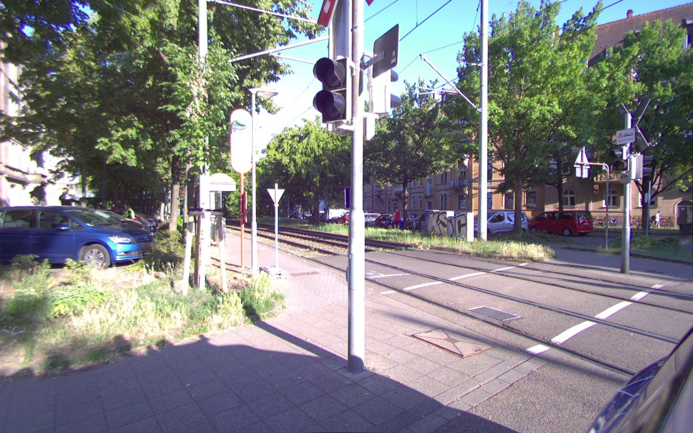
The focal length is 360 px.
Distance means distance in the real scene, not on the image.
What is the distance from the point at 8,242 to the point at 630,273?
15.0 meters

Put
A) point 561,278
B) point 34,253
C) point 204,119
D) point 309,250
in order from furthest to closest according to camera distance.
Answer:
point 309,250 > point 34,253 > point 561,278 > point 204,119

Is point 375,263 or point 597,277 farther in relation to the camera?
point 375,263

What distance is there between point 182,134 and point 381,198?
222 ft

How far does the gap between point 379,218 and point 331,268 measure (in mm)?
24263

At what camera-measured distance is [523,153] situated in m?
19.8

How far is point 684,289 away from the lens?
22.4 feet

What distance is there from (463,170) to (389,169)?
22.5 meters

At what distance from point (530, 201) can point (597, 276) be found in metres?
39.4

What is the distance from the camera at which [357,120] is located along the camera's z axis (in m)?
3.41

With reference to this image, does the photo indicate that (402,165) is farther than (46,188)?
No

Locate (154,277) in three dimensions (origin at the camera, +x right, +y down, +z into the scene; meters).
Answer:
(-3.71, 1.24, 7.09)

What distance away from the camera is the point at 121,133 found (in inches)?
524

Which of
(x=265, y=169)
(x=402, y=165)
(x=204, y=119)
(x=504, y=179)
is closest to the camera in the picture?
(x=204, y=119)

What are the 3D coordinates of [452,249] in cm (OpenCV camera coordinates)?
(408, 131, 1326)

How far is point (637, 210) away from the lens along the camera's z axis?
37.0m

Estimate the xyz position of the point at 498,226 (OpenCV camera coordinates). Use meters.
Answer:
(9.39, 0.78, 21.47)

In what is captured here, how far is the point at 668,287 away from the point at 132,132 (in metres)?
16.3

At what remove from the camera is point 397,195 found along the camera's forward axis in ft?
211

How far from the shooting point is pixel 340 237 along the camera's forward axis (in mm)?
20200

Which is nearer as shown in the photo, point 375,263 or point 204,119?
point 204,119

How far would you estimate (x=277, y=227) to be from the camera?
26.0ft

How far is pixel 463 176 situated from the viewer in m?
50.5
